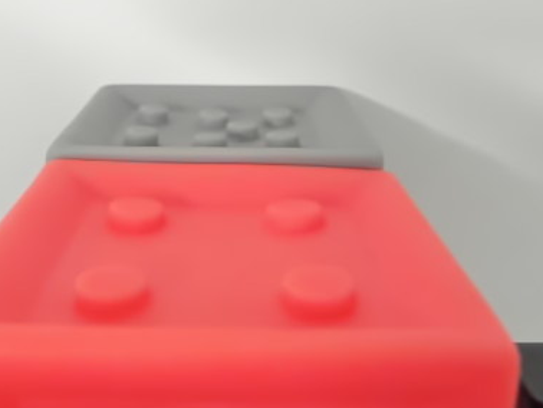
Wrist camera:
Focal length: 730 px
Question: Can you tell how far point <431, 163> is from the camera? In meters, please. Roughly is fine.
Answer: Looks like 0.17 m.

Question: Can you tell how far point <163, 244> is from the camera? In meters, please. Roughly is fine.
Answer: Looks like 0.09 m.

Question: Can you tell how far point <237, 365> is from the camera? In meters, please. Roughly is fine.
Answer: Looks like 0.07 m.

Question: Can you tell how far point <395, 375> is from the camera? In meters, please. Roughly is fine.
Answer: Looks like 0.07 m.

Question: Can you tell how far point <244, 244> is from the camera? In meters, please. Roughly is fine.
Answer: Looks like 0.09 m.

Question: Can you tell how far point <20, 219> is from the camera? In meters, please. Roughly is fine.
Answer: Looks like 0.09 m.

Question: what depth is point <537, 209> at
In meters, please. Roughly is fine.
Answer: The depth is 0.18 m.

